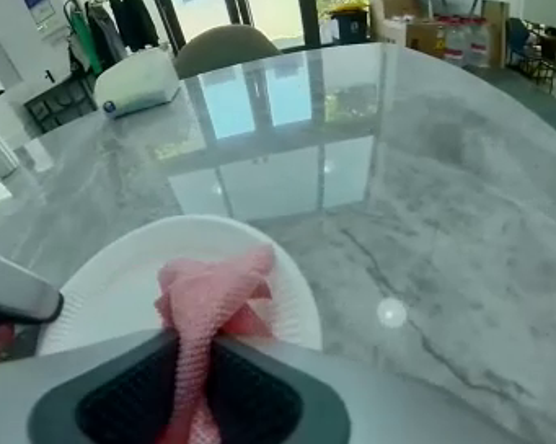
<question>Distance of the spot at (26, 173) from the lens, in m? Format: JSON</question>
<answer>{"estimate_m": 0.28}</answer>
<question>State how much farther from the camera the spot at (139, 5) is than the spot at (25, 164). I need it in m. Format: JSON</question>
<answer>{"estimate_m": 1.26}</answer>
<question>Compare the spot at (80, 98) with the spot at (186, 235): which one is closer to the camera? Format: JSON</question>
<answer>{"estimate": "spot at (186, 235)"}</answer>
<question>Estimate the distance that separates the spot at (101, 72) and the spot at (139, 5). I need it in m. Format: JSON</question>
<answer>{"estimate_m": 0.85}</answer>
